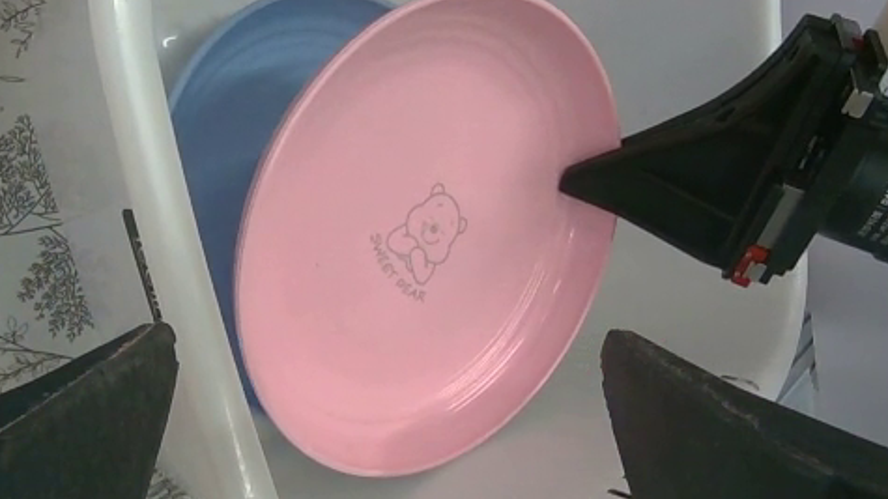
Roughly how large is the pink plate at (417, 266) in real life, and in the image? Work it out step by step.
True size: about 18.9 cm
Edges: (314, 456), (542, 0)
Size in pixels = sqrt((542 - 314)^2 + (456 - 0)^2) = 510 px
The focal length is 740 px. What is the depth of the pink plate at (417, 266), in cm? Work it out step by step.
Distance from the camera = focal length * true size / size in pixels = 740 * 18.9 / 510 = 27.4 cm
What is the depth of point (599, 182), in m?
0.334
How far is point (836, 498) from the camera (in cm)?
7.2
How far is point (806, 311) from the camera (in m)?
0.784
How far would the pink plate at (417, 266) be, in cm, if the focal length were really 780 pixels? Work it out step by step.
Distance from the camera = focal length * true size / size in pixels = 780 * 18.9 / 510 = 28.9 cm
